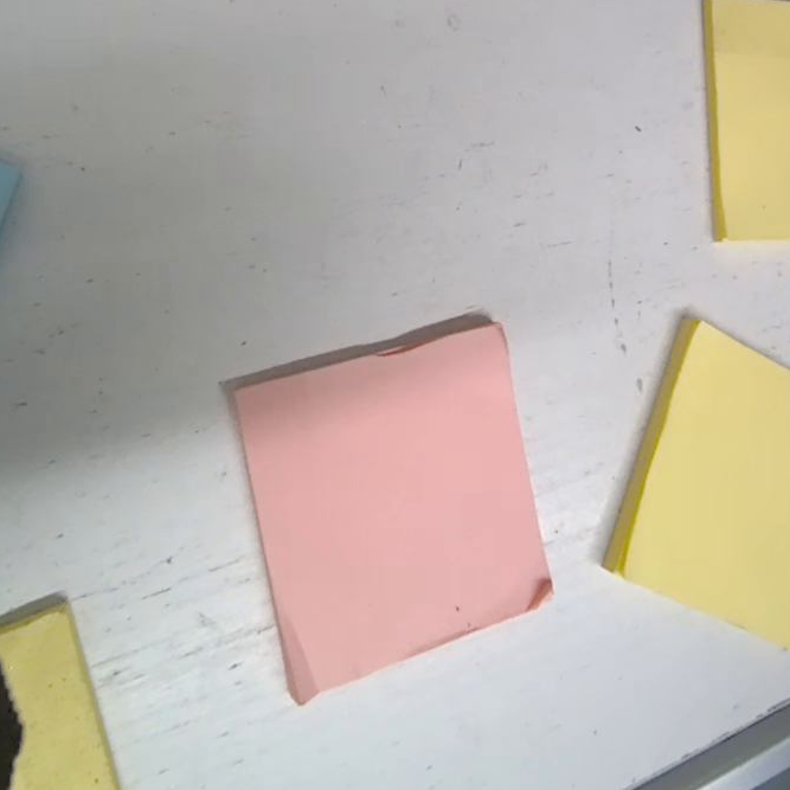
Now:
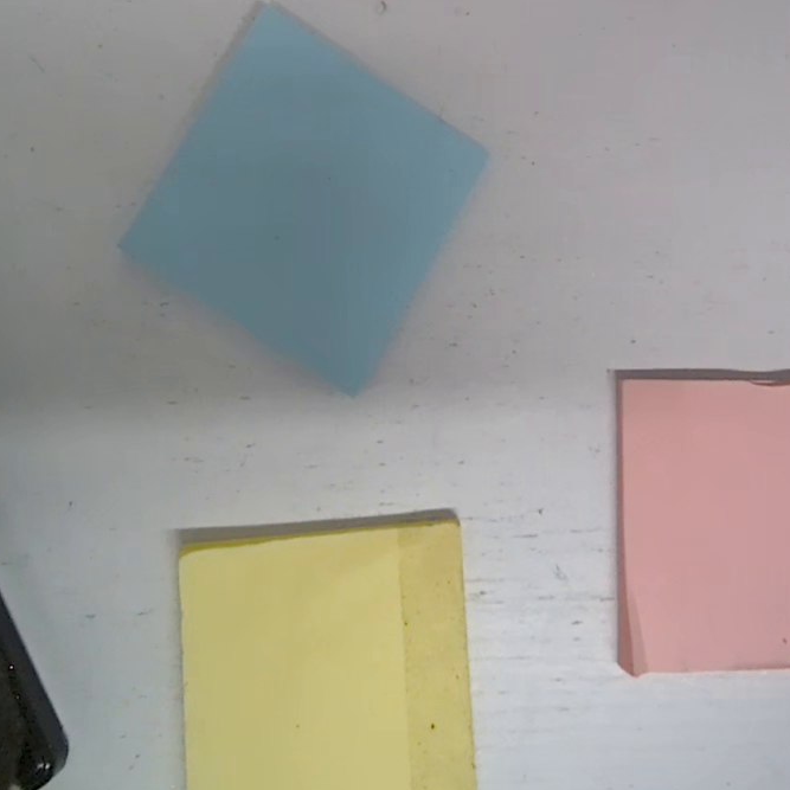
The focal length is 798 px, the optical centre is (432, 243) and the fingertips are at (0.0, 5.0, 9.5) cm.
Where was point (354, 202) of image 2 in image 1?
out of view
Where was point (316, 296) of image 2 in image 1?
out of view
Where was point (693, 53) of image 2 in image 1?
[254, 6]
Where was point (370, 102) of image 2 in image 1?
out of view
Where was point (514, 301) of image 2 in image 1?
[89, 334]
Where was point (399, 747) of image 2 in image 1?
out of view
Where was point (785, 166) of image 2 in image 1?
[379, 113]
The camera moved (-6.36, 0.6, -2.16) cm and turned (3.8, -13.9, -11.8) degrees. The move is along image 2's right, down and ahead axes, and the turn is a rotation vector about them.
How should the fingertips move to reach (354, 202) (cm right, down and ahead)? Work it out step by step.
Match in image 1: out of view, so can't triangulate
Depth by eye ≈ 23.0 cm
Right of the camera = (x - centre x) * depth / focal length = (354 - 432) * 23.0 / 798 = -2.2 cm
Down from the camera = (y - centre y) * depth / focal length = (202 - 243) * 23.0 / 798 = -1.2 cm
Offset = (right, down, depth) - fingertips = (-2.2, -1.2, 23.0) - (0.0, 5.0, 9.5) = (-2.2, -6.2, 13.5) cm
Is that point where the fingertips would close? no
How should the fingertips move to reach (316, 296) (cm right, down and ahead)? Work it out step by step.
Match in image 1: out of view, so can't triangulate
Depth by eye ≈ 22.7 cm
Right of the camera = (x - centre x) * depth / focal length = (316 - 432) * 22.7 / 798 = -3.3 cm
Down from the camera = (y - centre y) * depth / focal length = (296 - 243) * 22.7 / 798 = 1.5 cm
Offset = (right, down, depth) - fingertips = (-3.3, 1.5, 22.7) - (0.0, 5.0, 9.5) = (-3.3, -3.5, 13.2) cm
Is that point where the fingertips would close? no
